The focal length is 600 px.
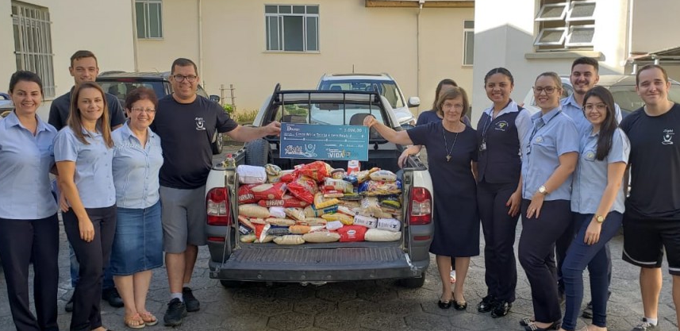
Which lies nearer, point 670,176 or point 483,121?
point 670,176

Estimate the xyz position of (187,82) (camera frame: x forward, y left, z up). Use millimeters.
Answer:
(4414, 1115, 604)

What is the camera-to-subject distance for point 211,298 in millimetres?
4916

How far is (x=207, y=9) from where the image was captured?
720 inches

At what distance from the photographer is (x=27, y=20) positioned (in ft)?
36.6

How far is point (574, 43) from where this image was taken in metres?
11.7

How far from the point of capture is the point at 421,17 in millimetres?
18450

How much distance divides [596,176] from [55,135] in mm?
3507

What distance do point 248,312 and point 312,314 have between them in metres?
0.50

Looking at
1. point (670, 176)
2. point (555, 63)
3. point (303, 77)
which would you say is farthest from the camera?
point (303, 77)

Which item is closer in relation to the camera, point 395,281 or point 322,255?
point 322,255

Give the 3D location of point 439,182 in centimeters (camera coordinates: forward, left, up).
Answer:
(445, -75, -13)

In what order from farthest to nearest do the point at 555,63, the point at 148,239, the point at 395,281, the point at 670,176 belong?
1. the point at 555,63
2. the point at 395,281
3. the point at 148,239
4. the point at 670,176

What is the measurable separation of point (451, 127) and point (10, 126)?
9.73 feet

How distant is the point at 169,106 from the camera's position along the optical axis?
4482 millimetres

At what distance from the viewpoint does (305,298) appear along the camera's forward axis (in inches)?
192

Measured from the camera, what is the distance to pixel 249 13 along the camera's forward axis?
18368mm

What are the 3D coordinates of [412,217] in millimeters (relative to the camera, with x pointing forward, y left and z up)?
(4190, -511, -371)

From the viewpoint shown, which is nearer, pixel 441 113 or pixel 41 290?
pixel 41 290

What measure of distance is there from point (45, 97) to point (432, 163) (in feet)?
32.1

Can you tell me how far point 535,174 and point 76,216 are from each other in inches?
117

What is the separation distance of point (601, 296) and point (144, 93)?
341 centimetres

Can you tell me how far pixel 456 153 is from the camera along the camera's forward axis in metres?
4.40
